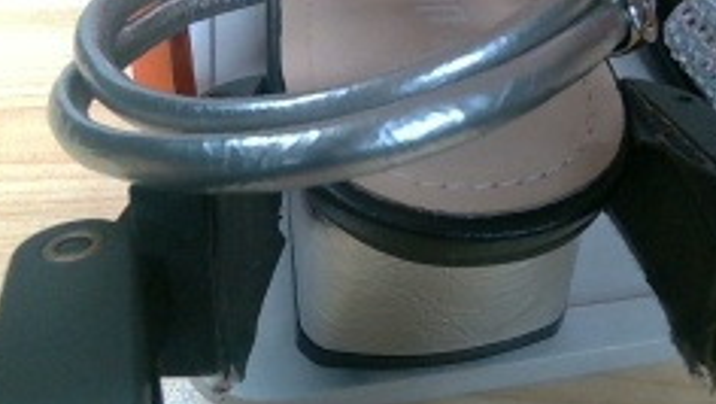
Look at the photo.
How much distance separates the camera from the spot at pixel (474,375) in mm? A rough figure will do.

Roughly 127 mm from the viewpoint.

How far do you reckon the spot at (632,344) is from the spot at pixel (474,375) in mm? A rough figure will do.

Roughly 32 mm in a straight line.

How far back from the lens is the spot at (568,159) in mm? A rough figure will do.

Maybe 82 mm.

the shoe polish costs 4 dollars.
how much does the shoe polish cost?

4 dollars

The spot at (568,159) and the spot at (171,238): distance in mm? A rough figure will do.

~49 mm

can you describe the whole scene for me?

a sandal with a metallic block heel and glossy grey tubular straps sits on a pale grey surface, with light wood visible around it. dark gripper fingers reach in on both sides, and there's an orange object behind on the left. part of something sparkly and silvery shows in the top right corner.

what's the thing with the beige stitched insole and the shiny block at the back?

it's a heeled sandal with a metallic block heel.

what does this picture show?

a close-up of the back of a block-heeled sandal with shiny grey straps, between dark gripper fingers.

